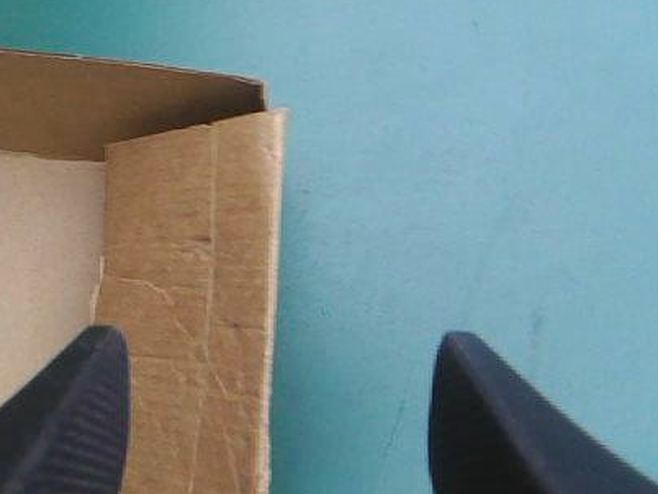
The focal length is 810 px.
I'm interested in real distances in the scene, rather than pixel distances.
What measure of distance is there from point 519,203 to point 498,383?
285mm

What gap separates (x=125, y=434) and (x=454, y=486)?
0.154ft

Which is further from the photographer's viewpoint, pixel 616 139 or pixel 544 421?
pixel 616 139

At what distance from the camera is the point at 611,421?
0.368 metres

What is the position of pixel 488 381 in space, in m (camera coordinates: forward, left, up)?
(0.104, -0.020, -0.017)

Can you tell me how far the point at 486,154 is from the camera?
381 millimetres

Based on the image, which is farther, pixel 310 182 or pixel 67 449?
pixel 310 182

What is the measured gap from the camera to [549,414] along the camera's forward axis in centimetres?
9.9

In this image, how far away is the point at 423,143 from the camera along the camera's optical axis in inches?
14.99

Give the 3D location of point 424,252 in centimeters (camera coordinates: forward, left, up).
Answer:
(37.4, -4.3, -0.2)

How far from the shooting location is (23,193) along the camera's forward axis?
354 millimetres

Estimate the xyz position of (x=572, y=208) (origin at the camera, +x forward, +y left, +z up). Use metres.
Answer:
(0.379, -0.110, 0.018)

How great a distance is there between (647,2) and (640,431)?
199mm

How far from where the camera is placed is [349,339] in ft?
1.209

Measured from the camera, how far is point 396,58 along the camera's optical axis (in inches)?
15.18

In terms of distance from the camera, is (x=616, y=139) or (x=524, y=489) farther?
(x=616, y=139)

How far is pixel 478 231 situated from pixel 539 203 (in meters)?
0.031

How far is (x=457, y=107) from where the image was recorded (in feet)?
1.259

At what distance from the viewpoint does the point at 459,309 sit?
14.63 inches

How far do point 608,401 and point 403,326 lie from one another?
0.092 meters

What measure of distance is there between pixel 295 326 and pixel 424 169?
0.094 metres
